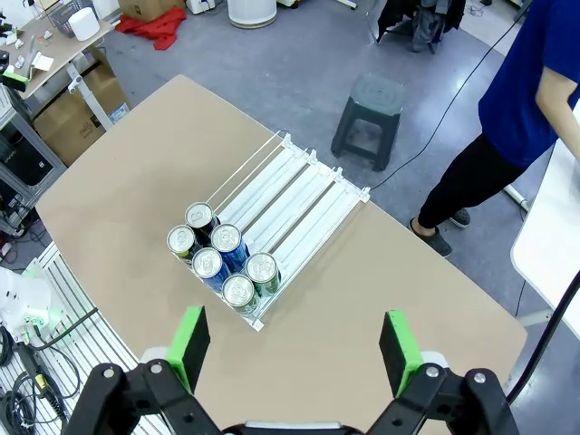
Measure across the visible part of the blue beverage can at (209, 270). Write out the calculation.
True span ≈ 4.8 cm
Edges: (202, 279), (221, 257)
Span in the image = √((221 - 202)² + (279 - 257)²) = 29 px
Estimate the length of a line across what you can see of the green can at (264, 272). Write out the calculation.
True span ≈ 4.8 cm
Edges: (251, 281), (277, 265)
Span in the image = √((277 - 251)² + (281 - 265)²) = 31 px
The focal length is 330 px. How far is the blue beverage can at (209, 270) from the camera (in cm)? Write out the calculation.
Distance from the camera = focal length × true span / span in the image = 330 × 4.8 / 29 = 54.6 cm
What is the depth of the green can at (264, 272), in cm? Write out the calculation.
Distance from the camera = focal length × true span / span in the image = 330 × 4.8 / 31 = 51.1 cm
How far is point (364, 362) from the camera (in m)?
0.590
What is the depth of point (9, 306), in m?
0.610
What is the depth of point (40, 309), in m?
0.704
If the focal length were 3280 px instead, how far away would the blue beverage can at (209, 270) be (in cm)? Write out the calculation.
Distance from the camera = focal length × true span / span in the image = 3280 × 4.8 / 29 = 542.9 cm
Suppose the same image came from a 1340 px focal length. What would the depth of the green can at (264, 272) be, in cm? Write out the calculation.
Distance from the camera = focal length × true span / span in the image = 1340 × 4.8 / 31 = 207.5 cm
